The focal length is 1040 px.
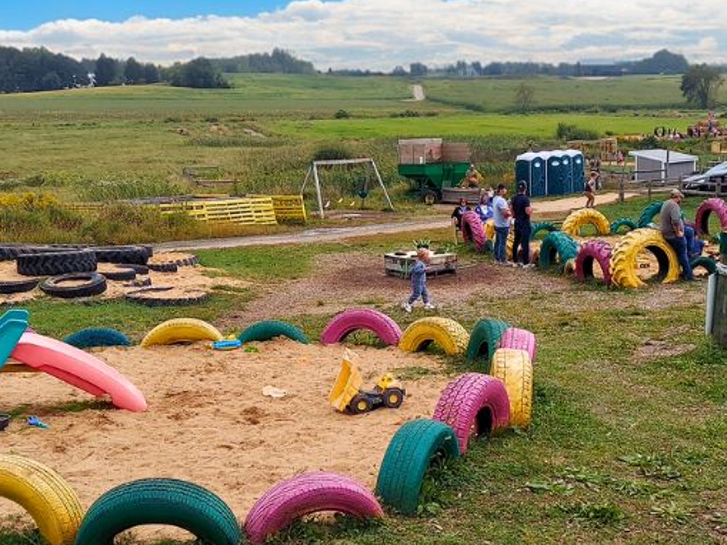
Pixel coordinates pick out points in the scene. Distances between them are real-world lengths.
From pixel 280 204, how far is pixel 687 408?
74.0ft

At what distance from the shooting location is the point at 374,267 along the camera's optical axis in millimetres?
20249

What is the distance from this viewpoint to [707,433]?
824cm

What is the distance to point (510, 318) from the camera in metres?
14.1

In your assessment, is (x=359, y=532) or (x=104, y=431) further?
(x=104, y=431)

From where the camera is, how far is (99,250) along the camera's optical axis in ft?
65.7

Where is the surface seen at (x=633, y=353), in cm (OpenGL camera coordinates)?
(302, -90, -1144)

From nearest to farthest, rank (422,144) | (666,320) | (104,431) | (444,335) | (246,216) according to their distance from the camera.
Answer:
(104,431), (444,335), (666,320), (246,216), (422,144)

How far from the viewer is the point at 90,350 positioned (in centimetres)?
1182

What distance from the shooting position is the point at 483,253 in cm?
2116

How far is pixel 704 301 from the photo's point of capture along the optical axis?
14.4 m

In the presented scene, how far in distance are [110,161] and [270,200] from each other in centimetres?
2735

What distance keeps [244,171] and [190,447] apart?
3724 cm

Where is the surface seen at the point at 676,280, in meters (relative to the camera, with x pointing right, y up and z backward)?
(4.95, -0.12, -16.17)

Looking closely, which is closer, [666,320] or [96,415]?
[96,415]

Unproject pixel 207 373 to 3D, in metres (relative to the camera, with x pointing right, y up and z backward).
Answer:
(-1.57, -1.02, -10.61)

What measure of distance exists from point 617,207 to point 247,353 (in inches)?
844

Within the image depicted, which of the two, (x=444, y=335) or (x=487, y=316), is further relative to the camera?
(x=487, y=316)

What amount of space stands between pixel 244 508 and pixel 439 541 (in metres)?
1.44

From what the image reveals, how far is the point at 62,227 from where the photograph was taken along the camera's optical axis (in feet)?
83.8

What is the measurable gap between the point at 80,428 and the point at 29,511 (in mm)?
2696

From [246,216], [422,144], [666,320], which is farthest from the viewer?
[422,144]

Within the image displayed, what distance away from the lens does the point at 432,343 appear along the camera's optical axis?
1157cm
